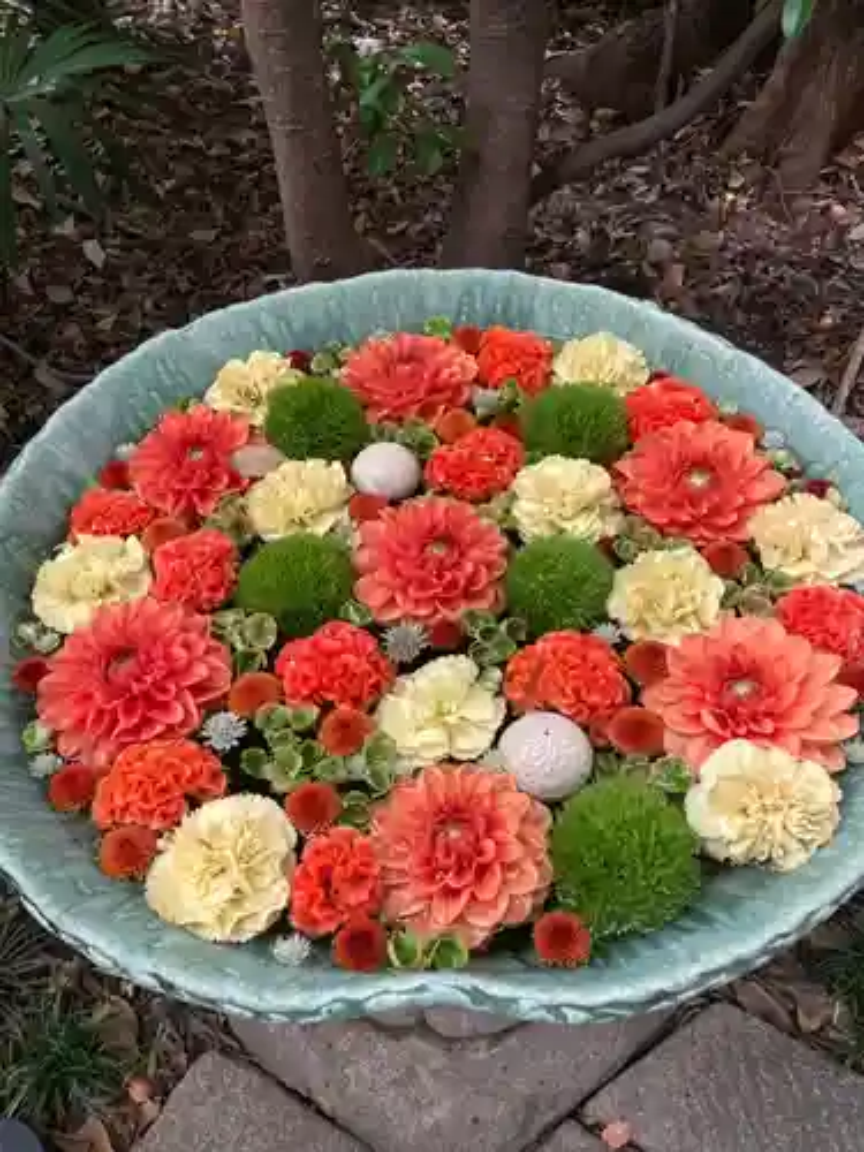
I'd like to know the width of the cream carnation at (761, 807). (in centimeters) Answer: 7 centimeters
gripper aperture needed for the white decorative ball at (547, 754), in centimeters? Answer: 5 centimeters
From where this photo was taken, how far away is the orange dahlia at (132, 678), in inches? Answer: 43 inches
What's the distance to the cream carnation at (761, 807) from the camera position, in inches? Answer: 40 inches
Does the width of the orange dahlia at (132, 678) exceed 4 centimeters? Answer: Yes
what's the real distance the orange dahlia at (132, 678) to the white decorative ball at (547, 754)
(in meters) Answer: 0.21 meters
